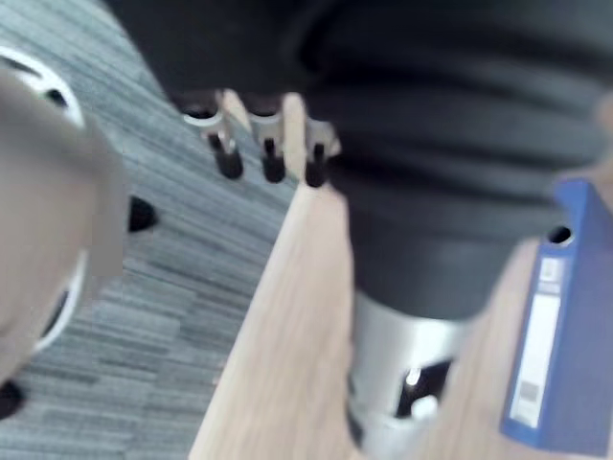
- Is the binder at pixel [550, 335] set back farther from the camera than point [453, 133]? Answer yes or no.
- Yes.
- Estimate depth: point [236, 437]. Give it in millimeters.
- 565 millimeters.
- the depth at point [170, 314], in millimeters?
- 563 millimeters.
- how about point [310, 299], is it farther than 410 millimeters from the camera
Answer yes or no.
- Yes.
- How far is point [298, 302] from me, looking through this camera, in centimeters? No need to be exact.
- 63 centimeters.
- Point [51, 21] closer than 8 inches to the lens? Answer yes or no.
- No.
